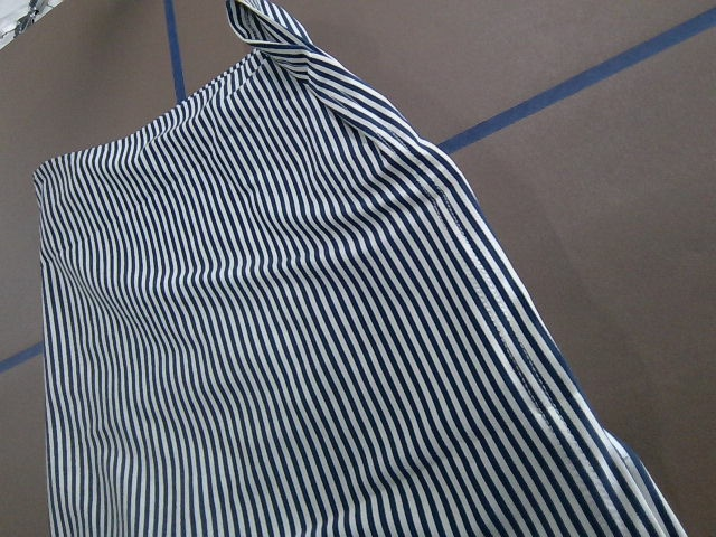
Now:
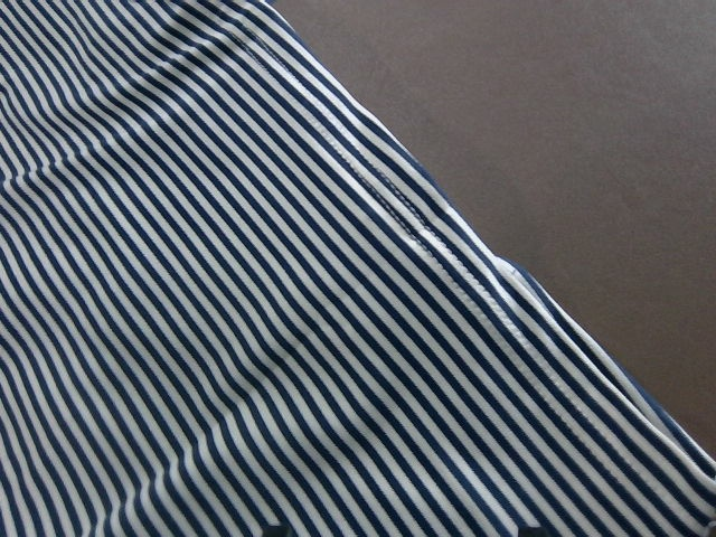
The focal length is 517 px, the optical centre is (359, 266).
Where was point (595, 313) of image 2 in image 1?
[698, 513]
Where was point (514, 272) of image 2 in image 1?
[625, 458]
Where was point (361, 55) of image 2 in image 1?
[532, 212]
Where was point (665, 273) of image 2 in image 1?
out of view
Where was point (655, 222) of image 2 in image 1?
out of view
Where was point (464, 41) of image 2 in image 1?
[631, 217]
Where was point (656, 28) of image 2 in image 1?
out of view
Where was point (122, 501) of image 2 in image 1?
out of view
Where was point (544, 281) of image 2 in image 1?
[656, 468]
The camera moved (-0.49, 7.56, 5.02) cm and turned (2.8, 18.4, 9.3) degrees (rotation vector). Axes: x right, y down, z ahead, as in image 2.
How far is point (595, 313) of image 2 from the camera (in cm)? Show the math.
Match in image 1: (698, 513)
Lens distortion: small
Without the rotation = (698, 513) rotated by (-2.8, -18.4, -9.3) degrees = (532, 467)
Disparity in y = 467 - 313 = 154 px
Pixels from centre = 467 - 266 = 201 px
Depth = (focal length * move down - pixels from centre * move ahead) / disparity = (517 * 7.56 - 201 * 5.02) / 154 = (3908.52 - 1009.02) / 154 = 2899.5 / 154 = 18.8 cm
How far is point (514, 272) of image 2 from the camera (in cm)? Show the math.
Match in image 1: (625, 458)
Lens distortion: small
Without the rotation = (625, 458) rotated by (-2.8, -18.4, -9.3) degrees = (468, 436)
Disparity in y = 436 - 272 = 164 px
Pixels from centre = 436 - 266 = 170 px
Depth = (focal length * move down - pixels from centre * move ahead) / disparity = (517 * 7.56 - 170 * 5.02) / 164 = (3908.52 - 853.4) / 164 = 3055.12 / 164 = 18.6 cm
